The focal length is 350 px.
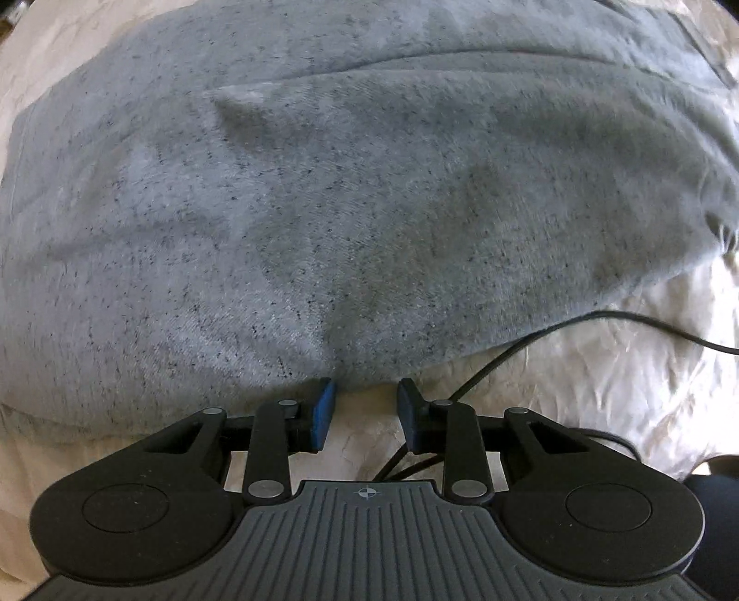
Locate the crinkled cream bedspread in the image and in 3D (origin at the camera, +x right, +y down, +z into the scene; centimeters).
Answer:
(614, 407), at (13.2, 4.9, 14.9)

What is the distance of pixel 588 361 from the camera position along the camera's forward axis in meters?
0.153

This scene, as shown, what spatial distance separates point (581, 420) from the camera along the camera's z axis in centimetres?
14.9

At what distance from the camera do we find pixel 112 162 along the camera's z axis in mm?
140

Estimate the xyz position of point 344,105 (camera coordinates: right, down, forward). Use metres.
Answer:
(-0.011, -0.096, 0.140)

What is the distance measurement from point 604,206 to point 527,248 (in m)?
0.061

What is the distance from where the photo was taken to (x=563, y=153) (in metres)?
0.154

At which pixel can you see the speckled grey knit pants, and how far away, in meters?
(351,194), 0.156 meters

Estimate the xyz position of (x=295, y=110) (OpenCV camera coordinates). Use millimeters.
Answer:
(-33, -93, 138)

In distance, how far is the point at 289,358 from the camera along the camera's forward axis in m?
0.149

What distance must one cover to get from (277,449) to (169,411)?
10.4cm

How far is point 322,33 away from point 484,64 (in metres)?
0.095

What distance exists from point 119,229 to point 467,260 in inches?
6.86

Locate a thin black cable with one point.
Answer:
(508, 352)

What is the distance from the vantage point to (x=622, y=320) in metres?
0.155

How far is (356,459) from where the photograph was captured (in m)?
0.150

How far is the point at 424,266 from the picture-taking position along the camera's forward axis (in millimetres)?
154
